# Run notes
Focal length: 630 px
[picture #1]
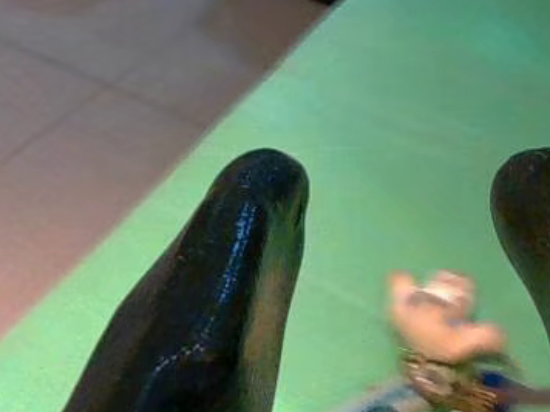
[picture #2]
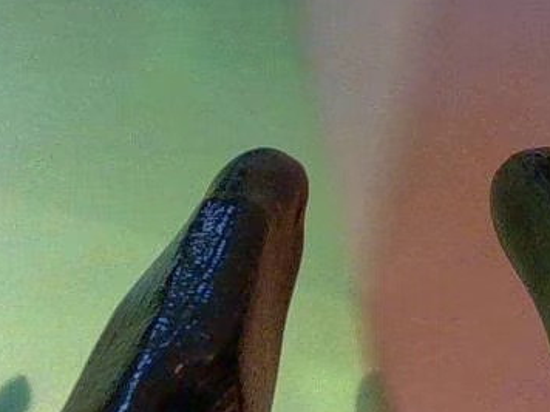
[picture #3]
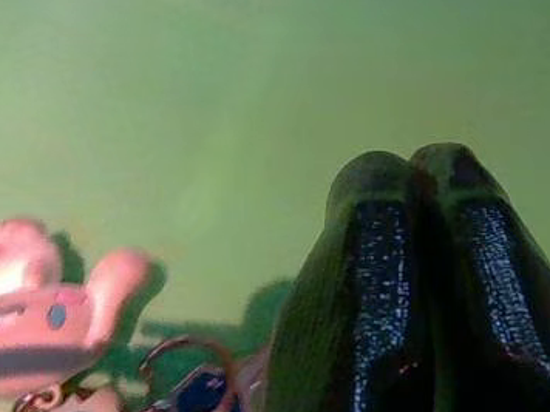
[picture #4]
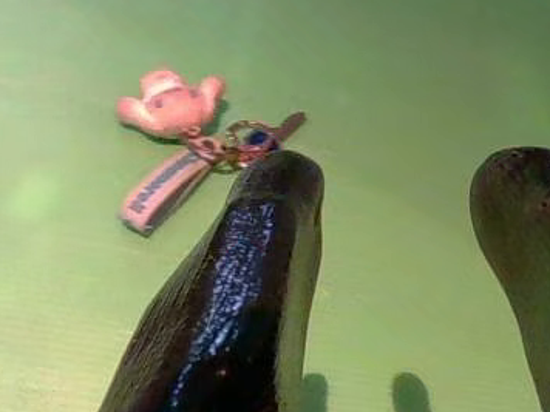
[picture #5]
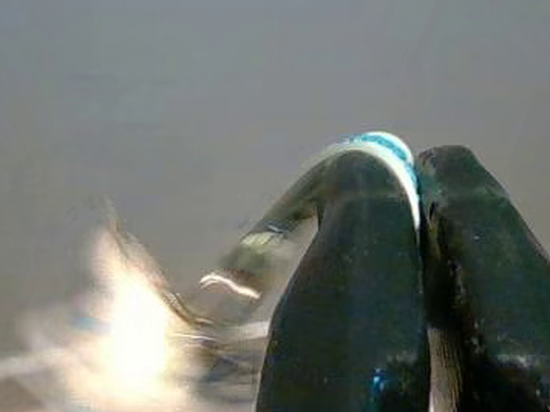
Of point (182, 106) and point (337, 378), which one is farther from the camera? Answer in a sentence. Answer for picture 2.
Out of point (337, 378) and point (182, 106), the one further from the camera is point (182, 106).

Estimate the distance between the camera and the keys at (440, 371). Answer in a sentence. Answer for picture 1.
In camera coordinates, the keys at (440, 371) have a depth of 25.6 centimetres.

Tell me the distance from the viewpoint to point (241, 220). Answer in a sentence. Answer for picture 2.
The range from the camera to point (241, 220) is 7.6 centimetres.

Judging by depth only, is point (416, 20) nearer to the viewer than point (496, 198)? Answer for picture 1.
nope

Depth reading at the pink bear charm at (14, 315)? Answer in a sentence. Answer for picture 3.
The camera sees the pink bear charm at (14, 315) at a depth of 14.0 centimetres.

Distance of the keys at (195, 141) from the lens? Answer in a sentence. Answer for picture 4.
The camera sees the keys at (195, 141) at a depth of 29.8 centimetres.

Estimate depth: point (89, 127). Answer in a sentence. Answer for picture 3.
The z-distance from the camera to point (89, 127) is 17.9 centimetres.

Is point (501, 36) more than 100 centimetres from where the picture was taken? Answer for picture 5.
nope

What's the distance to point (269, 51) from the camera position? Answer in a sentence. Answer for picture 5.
The z-distance from the camera to point (269, 51) is 48.0 centimetres.

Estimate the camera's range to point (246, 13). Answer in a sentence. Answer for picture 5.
The image puts point (246, 13) at a depth of 45.1 centimetres.

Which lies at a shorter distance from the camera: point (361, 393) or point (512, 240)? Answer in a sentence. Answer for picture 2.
In the depth comparison of point (361, 393) and point (512, 240), the closer one is point (512, 240).

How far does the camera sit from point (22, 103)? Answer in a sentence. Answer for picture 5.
Seen from the camera, point (22, 103) lies at a depth of 49.0 centimetres.

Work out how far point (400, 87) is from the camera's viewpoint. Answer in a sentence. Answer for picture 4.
Point (400, 87) has a depth from the camera of 36.8 centimetres.

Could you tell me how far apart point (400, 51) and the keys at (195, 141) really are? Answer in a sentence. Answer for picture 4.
distance from point (400, 51) to the keys at (195, 141) is roughly 16.5 centimetres

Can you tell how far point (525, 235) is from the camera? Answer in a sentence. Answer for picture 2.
The depth of point (525, 235) is 8.9 centimetres.

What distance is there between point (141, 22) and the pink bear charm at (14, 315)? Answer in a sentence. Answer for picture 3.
The vector from point (141, 22) to the pink bear charm at (14, 315) has a length of 10.1 centimetres.

